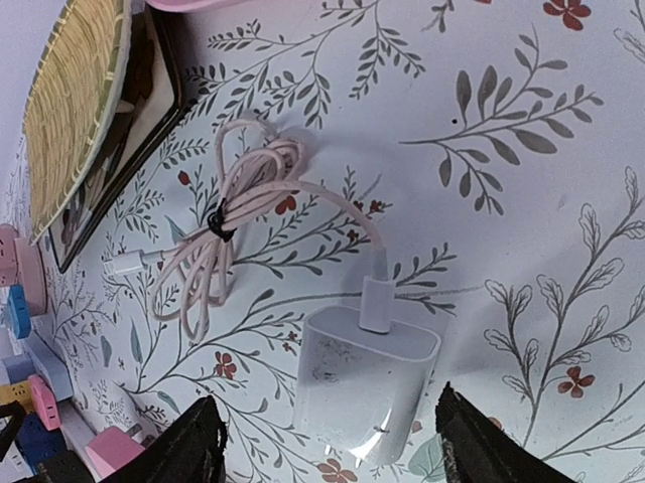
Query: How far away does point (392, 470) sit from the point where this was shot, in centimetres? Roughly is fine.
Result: around 12 cm
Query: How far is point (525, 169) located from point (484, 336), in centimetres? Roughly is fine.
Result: around 5 cm
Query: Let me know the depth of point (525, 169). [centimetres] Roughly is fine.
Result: around 9 cm
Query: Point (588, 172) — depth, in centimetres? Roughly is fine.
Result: around 8 cm
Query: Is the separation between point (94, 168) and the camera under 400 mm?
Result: yes
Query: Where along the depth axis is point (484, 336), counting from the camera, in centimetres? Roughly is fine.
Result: around 10 cm
